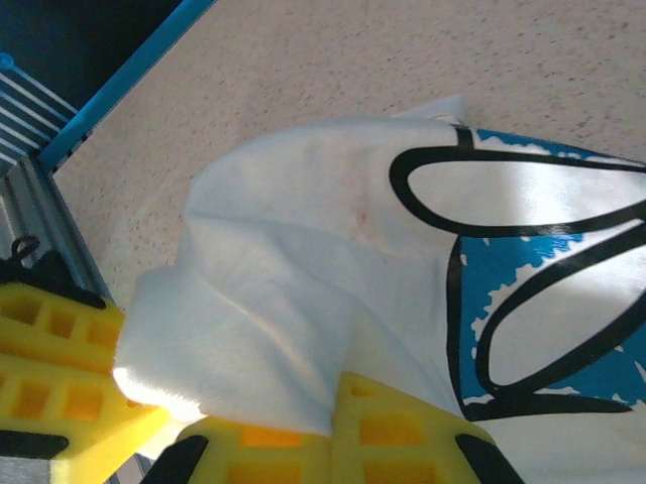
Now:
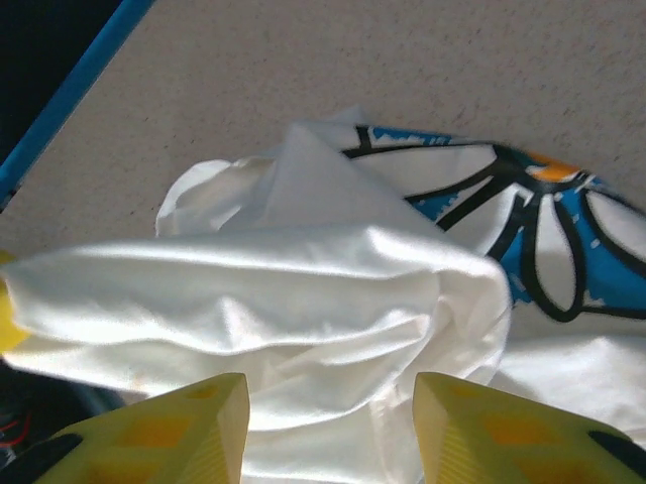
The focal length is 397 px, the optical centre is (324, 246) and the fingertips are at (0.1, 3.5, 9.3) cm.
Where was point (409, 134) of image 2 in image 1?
[528, 142]
